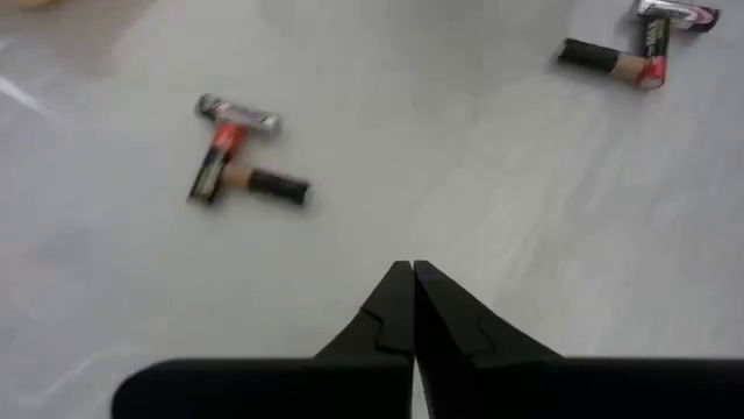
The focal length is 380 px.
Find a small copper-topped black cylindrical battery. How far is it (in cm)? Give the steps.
Pixel: (621, 64)
Opposite edges: (563, 47), (642, 72)
Size in the image = sqrt((642 - 563)^2 + (72 - 47)^2) = 83 px
Physical size: about 5.0 cm
Depth = focal length * physical size / size in the image = 380 * 5.0 / 83 = 22.9 cm
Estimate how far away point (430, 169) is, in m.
0.23
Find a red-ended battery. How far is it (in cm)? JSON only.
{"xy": [657, 25], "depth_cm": 24.3}
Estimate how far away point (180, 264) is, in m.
0.21
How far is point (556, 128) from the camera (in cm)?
23.4
